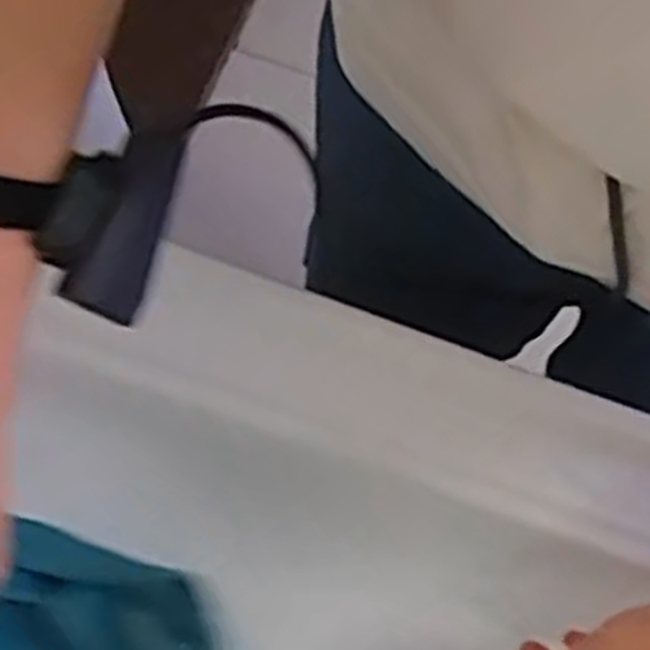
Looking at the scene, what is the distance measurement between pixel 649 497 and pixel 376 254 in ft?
0.625

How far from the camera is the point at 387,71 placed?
442 mm

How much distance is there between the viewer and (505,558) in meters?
0.524

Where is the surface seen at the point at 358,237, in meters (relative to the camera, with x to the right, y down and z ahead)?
(0.018, -0.045, 0.560)

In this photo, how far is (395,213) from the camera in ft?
1.838

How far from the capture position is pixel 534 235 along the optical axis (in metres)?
0.440

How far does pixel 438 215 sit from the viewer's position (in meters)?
0.559

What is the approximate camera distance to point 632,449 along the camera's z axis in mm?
470

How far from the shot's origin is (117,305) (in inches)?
15.24

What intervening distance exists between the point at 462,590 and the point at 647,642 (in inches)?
6.22

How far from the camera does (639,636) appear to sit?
15.49 inches

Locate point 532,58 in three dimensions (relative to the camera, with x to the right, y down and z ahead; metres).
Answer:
(0.053, -0.067, 0.269)

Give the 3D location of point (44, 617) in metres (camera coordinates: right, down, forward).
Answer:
(-0.132, 0.138, 0.485)

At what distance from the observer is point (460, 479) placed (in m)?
0.489

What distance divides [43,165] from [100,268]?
4.0cm

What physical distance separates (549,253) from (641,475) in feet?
0.364
